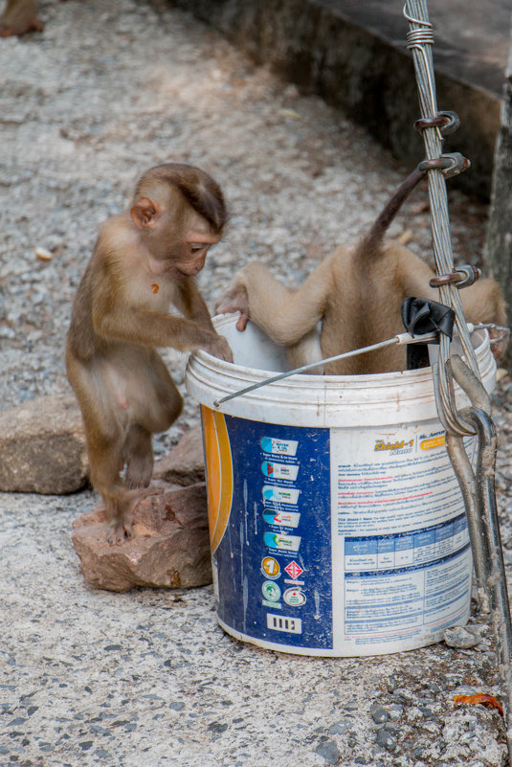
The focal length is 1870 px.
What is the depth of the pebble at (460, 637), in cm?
466.0
